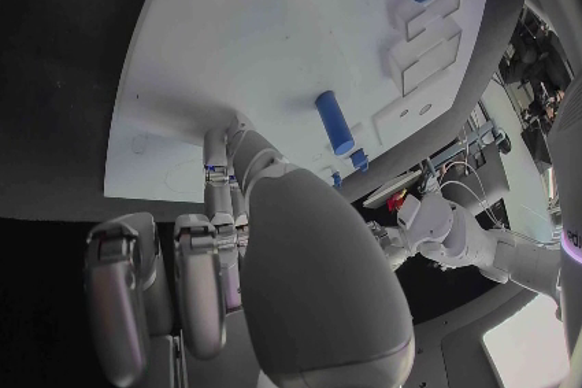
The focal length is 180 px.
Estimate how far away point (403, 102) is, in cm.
17.7
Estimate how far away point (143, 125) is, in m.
0.093
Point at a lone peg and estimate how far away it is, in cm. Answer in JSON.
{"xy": [336, 121], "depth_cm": 12.1}
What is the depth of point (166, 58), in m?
0.069
